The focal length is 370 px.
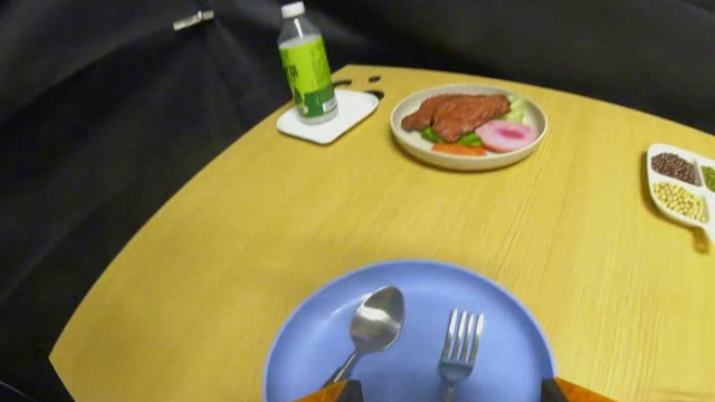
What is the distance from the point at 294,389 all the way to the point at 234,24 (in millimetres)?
853

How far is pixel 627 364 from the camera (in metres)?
0.186

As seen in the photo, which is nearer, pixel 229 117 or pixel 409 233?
pixel 409 233

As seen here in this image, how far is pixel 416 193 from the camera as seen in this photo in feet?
1.274

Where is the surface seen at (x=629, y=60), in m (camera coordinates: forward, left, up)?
(0.426, -0.403, 0.281)

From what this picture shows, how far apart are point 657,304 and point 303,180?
409mm

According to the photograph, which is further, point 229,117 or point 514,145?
point 229,117

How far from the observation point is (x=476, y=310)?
252mm

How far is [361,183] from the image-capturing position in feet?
1.378

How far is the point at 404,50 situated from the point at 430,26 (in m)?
0.088

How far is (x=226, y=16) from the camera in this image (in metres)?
0.721

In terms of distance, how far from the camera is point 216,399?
0.239 metres

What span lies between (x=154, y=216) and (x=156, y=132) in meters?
0.395

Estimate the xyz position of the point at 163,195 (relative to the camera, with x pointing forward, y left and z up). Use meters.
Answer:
(0.808, 0.480, 0.030)

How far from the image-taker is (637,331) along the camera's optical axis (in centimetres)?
20.5

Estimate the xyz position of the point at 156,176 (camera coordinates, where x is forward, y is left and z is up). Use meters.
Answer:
(0.781, 0.485, 0.080)

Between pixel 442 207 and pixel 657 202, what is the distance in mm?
233

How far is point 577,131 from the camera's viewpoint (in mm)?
438

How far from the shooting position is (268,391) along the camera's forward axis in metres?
0.218

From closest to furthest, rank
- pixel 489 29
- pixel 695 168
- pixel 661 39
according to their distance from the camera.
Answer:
pixel 695 168 → pixel 661 39 → pixel 489 29

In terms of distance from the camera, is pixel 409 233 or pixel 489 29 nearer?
pixel 409 233

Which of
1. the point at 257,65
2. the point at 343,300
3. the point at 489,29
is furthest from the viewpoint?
the point at 257,65

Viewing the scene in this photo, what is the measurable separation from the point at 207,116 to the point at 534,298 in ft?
2.825
